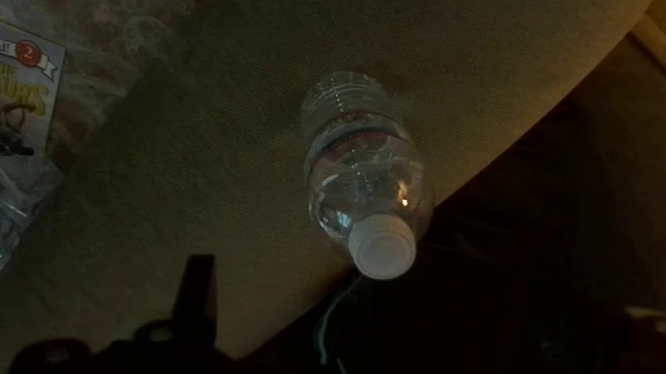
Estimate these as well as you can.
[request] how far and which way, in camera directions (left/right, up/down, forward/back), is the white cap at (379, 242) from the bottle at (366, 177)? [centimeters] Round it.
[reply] 0 cm to the right, 3 cm down, 2 cm back
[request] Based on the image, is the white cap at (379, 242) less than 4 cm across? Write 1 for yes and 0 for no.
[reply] 1
